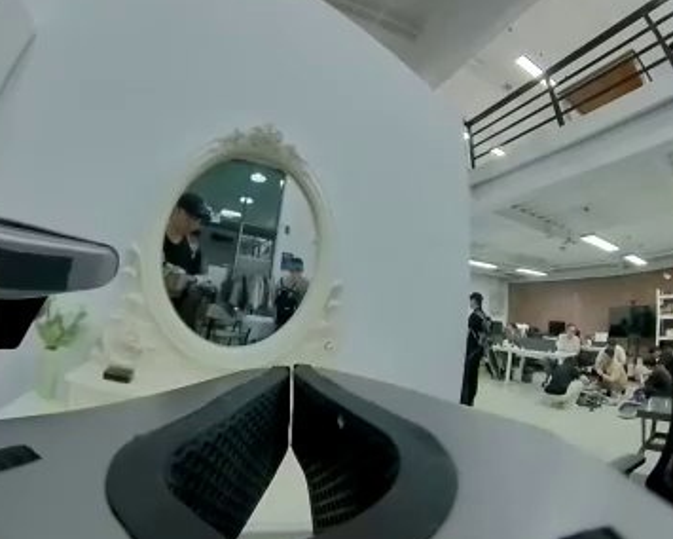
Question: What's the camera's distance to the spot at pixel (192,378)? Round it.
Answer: 27 inches

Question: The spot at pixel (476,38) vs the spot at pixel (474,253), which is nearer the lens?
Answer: The spot at pixel (476,38)

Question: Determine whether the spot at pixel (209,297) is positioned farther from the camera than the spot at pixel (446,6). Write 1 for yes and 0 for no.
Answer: 0

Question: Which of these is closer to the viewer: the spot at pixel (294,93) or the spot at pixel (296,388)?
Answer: The spot at pixel (296,388)

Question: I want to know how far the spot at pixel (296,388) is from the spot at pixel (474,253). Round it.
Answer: 227 inches

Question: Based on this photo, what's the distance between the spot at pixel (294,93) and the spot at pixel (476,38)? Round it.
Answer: 166 inches

